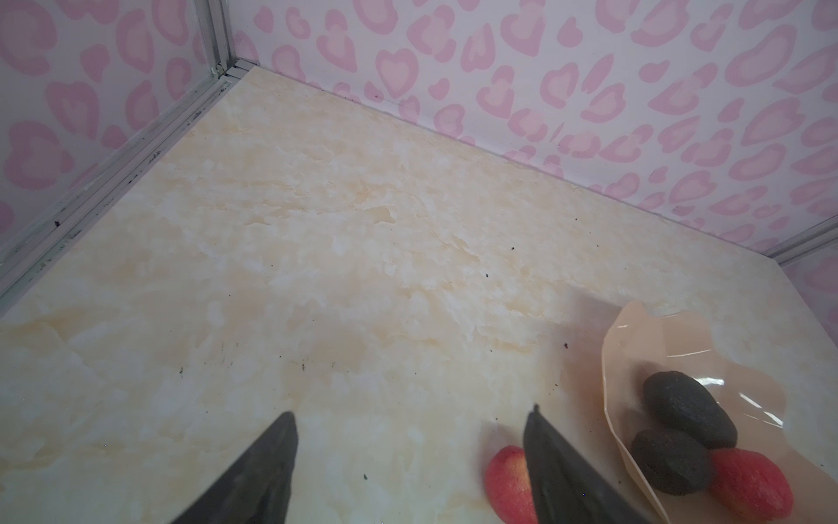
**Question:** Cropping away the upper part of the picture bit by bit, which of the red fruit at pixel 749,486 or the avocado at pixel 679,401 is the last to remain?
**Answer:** the red fruit

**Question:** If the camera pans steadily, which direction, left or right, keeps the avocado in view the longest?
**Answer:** right

